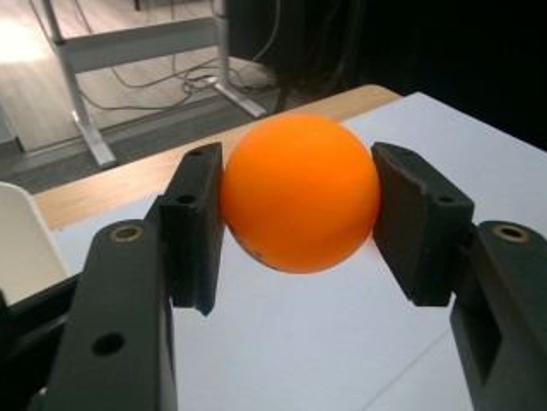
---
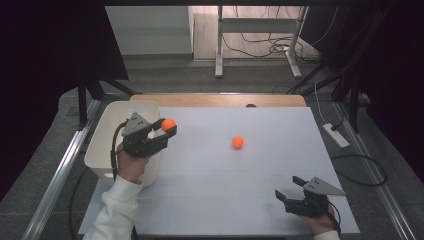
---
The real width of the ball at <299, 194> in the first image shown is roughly 4.5 centimeters.
